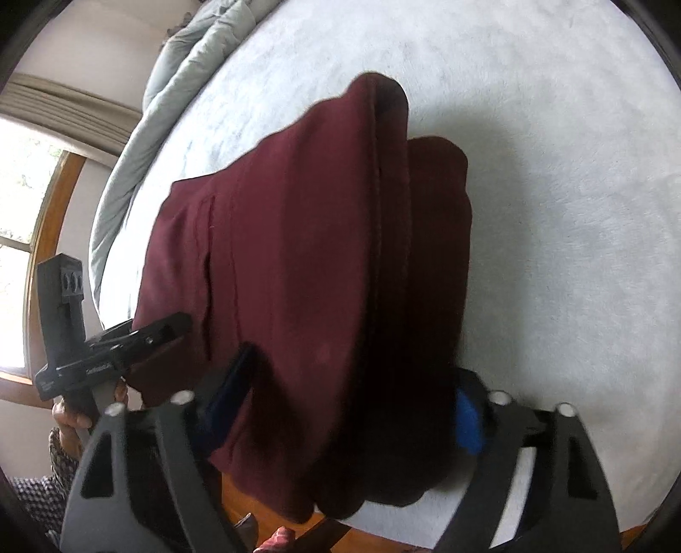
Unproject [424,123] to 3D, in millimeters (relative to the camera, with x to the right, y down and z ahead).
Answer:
(56, -105, 148)

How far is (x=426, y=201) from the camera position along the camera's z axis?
0.11 m

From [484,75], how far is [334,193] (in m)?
0.16

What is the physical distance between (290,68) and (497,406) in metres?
0.45

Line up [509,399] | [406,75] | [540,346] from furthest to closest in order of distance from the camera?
[406,75] → [540,346] → [509,399]

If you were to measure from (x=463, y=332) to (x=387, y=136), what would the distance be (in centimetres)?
9.7

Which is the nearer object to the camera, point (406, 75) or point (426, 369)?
point (426, 369)

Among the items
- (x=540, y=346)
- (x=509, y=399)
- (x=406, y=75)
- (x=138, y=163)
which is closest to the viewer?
(x=509, y=399)

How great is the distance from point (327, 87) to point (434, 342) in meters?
0.26

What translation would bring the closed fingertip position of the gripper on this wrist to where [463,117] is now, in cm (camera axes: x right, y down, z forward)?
(7.8, -14.1, 0.4)

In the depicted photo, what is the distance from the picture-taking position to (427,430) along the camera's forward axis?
0.331 feet

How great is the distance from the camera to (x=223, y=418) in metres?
0.07

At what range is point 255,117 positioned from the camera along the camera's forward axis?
303 mm

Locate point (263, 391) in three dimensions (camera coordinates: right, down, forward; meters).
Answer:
(-0.034, 0.049, 0.102)

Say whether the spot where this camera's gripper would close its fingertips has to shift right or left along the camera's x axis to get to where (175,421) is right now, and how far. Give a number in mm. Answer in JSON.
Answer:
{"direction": "left", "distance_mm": 51}

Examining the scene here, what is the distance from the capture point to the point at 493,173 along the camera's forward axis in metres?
0.12

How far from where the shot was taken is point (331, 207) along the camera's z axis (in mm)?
91

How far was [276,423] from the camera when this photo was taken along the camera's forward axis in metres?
0.10

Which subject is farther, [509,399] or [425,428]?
[425,428]

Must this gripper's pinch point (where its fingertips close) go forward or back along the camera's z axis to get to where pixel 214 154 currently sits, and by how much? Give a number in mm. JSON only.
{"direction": "forward", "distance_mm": 213}

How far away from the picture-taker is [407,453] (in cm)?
10.0

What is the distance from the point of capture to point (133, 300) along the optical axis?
402 mm

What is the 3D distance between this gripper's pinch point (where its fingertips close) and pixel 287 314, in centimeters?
4.6

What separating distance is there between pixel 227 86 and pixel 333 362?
0.66 m

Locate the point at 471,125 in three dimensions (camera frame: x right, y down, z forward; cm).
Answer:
(8.1, -9.6, 13.0)
